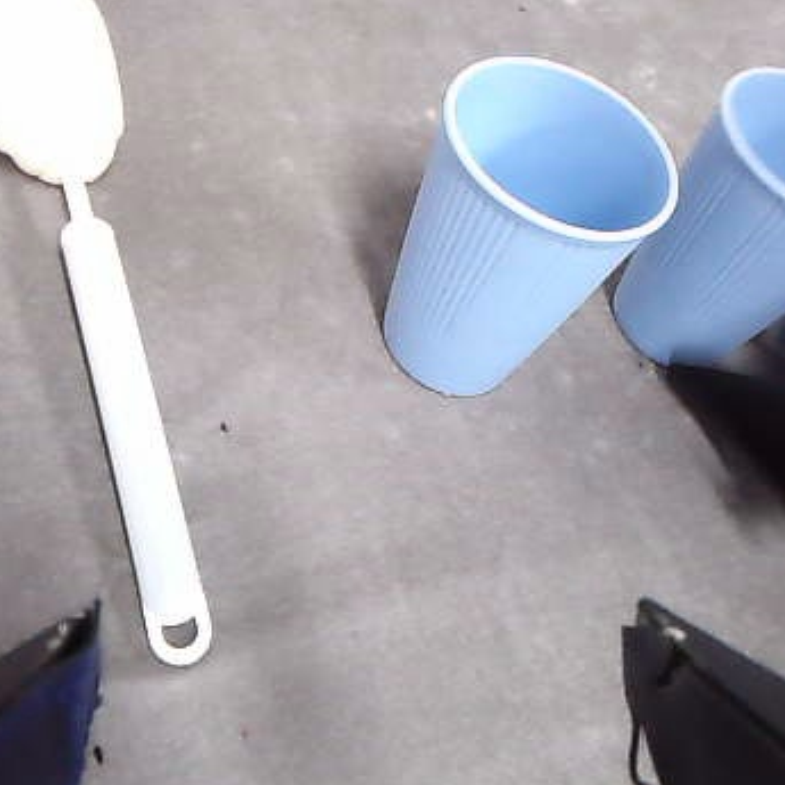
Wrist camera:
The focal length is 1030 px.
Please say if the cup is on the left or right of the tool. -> right
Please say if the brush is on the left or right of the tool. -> left
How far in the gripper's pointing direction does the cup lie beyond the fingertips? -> about 10.2 inches
